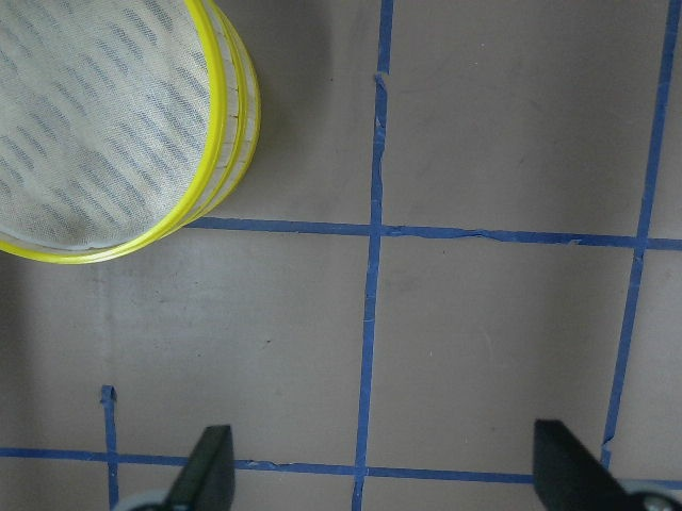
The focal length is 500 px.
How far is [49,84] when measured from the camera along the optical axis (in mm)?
339

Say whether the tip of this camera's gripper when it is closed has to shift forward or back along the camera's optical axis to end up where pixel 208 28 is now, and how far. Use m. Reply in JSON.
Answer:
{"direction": "forward", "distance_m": 0.139}

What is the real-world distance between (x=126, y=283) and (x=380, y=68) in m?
0.298

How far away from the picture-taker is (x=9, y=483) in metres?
0.499

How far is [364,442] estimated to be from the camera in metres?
0.481

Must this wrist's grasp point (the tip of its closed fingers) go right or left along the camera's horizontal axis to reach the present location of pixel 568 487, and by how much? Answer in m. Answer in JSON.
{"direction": "right", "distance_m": 0.044}

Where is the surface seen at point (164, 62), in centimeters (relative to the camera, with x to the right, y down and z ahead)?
(-12.0, -13.1, 33.4)

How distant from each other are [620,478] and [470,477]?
0.147 m

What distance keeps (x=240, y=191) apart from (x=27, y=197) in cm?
16.0

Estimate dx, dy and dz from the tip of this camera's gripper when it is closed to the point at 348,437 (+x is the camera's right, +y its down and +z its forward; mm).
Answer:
(-6, 118, 320)

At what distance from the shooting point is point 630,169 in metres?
0.428

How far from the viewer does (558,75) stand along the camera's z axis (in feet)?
1.362

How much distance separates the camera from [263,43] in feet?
1.362

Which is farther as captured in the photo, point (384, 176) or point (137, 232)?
point (384, 176)

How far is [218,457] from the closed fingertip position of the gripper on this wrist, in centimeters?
5.4

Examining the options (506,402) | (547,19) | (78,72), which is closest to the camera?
(78,72)

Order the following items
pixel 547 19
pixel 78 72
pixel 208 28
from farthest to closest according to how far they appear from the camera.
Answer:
1. pixel 547 19
2. pixel 78 72
3. pixel 208 28

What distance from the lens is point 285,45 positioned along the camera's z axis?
41.5 centimetres

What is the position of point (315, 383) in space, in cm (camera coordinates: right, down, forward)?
(-2.6, 12.2, 47.1)

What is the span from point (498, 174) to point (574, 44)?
0.121 m

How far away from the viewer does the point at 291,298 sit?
17.96 inches

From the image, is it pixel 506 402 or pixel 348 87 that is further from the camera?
pixel 506 402

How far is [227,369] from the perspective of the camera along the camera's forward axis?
1.544 ft

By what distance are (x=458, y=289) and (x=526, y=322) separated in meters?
0.071

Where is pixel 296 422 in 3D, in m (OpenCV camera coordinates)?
(-0.045, 0.161, 0.479)

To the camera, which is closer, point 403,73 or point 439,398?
point 403,73

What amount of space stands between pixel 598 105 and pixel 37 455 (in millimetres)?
619
